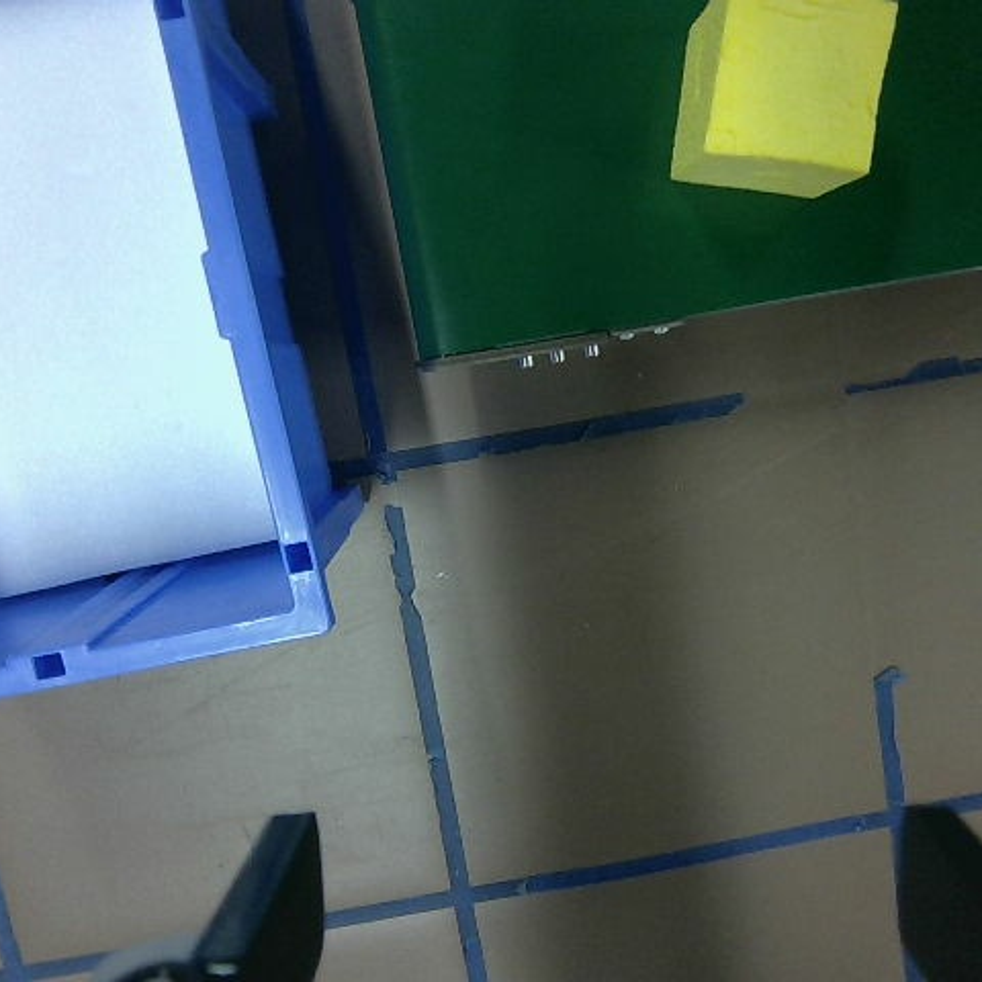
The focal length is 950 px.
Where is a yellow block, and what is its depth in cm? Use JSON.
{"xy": [784, 95], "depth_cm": 32.8}
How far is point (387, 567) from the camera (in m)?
0.481
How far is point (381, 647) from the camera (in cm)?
48.7
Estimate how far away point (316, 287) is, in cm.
45.7
